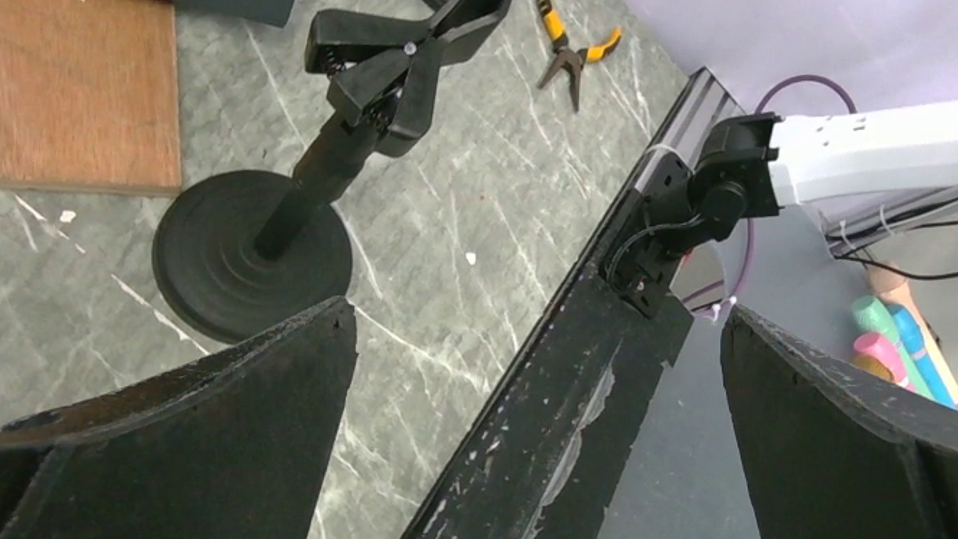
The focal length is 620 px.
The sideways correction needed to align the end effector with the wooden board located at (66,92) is 26.4 cm to the left.
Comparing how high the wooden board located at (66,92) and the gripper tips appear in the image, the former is higher.
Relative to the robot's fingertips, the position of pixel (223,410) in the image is lower.
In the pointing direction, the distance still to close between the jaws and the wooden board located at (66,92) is 18.8 cm.
